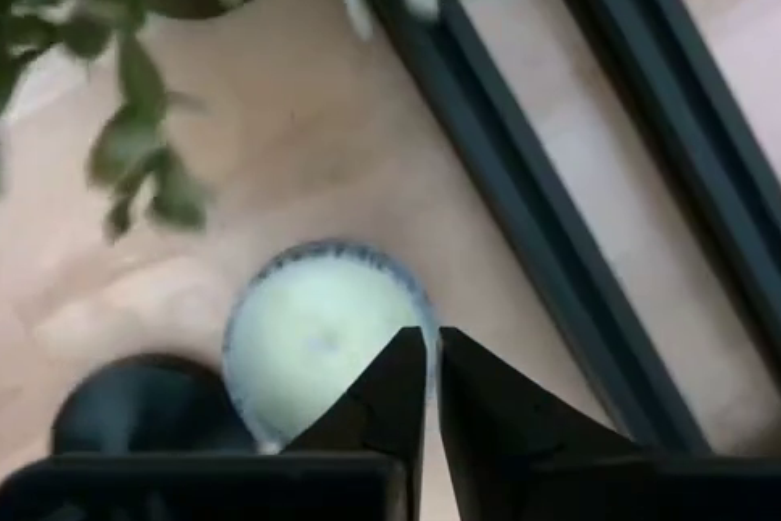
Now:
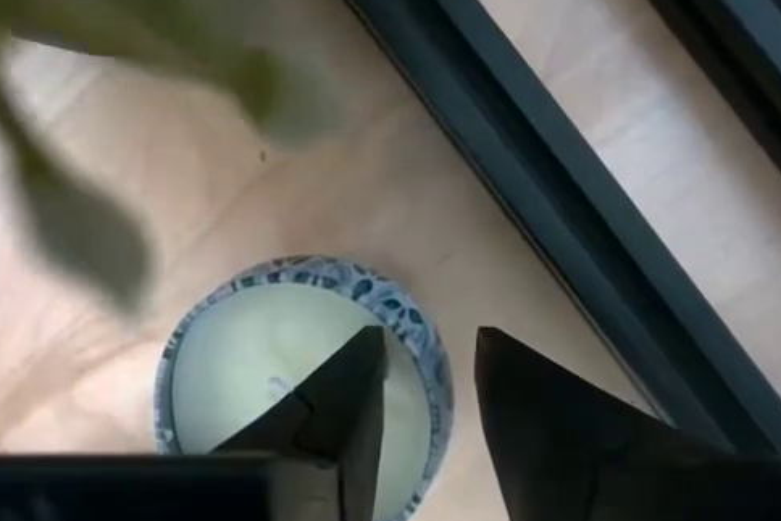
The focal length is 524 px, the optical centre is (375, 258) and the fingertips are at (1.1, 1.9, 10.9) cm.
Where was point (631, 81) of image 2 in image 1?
[571, 93]
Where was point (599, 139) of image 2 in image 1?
[548, 133]
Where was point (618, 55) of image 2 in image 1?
[565, 74]
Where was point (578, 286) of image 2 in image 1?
[527, 249]
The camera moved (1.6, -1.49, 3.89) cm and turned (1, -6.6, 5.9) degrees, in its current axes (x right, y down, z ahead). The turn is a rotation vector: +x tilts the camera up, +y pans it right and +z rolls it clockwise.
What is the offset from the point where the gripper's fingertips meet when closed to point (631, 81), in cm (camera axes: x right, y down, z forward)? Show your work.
Same point in image 1: (571, 93)
Lens distortion: small, but the parallax is too slight for a reliable depth
Depth ≈ 10.8 cm
Right of the camera = (x - centre x) · depth / focal length = (631 - 375) · 10.8 / 524 = 5.3 cm
Down from the camera = (y - centre y) · depth / focal length = (81 - 258) · 10.8 / 524 = -3.6 cm
Offset = (right, down, depth) - fingertips = (5.3, -3.6, 10.8) - (1.1, 1.9, 10.9) = (4.2, -5.5, -0.1) cm
Between the fingers? no
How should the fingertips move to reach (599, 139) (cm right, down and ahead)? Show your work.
Same point in image 1: (548, 133)
Lens distortion: small
Without the rotation = (548, 133) rotated by (-1, 6.6, -5.9) degrees = (603, 116)
Parallax in y = 116 - 139 = -23 px
Pixels from centre = 116 - 258 = -142 px
Depth = (focal length · move down - pixels from centre · move ahead) / parallax = (524 · (-1.49) - (-142) · 3.89) / (-23) = (-780.76 - (-552.38)) / (-23) = -228.38 / (-23) = 9.9 cm
Right of the camera = (x - centre x) · depth / focal length = (599 - 375) · 9.9 / 524 = 4.2 cm
Down from the camera = (y - centre y) · depth / focal length = (139 - 258) · 9.9 / 524 = -2.2 cm
Offset = (right, down, depth) - fingertips = (4.2, -2.2, 9.9) - (1.1, 1.9, 10.9) = (3.1, -4.1, -1.0) cm
Between the fingers? no
